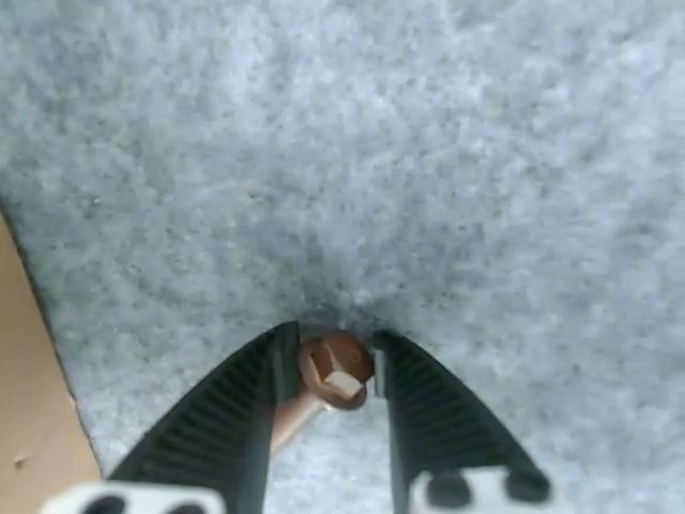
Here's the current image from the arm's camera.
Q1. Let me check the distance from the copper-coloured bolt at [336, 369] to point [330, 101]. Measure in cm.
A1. 5.9 centimetres

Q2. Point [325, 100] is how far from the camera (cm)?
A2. 10.2 centimetres

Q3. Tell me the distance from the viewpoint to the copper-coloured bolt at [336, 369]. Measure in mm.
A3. 109 millimetres

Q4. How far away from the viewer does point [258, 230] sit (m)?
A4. 0.115 metres

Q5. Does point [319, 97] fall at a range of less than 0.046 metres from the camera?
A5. no

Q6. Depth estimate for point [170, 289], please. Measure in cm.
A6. 12.4 centimetres

